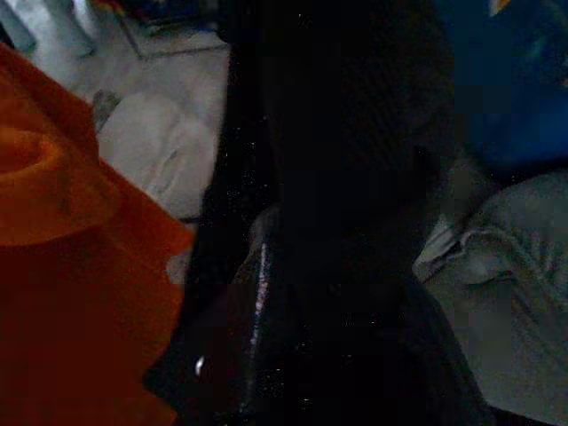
How much distance separates the camera from point (176, 149)? Round it. Say it as you would aloud.
Ninety-seven centimetres.

delta depth point (124, 99) vs point (538, 34)? Round it. Say it as you would aloud.
Seventy-eight centimetres.

how far away is point (410, 161) from the camera in this shot
Round it. Say it as you would aloud.
Five centimetres.

In this photo, does point (531, 353) lie less than 76 centimetres from the point the shot was taken from?
Yes.

Find the real distance, not the image one, between point (176, 149) and point (548, 16). Round it. Say it as you would aloud.
Eighty-six centimetres.

For point (114, 89) and point (548, 16), whose distance to the camera is larger?
Point (114, 89).

Estimate the true distance between point (124, 99) and point (114, 89). Round it. Say it as you would aloud.
Six centimetres.

How far do you reckon point (538, 34) is from point (410, 161)? Round it. Say it as you would aloud.
Thirty-three centimetres.

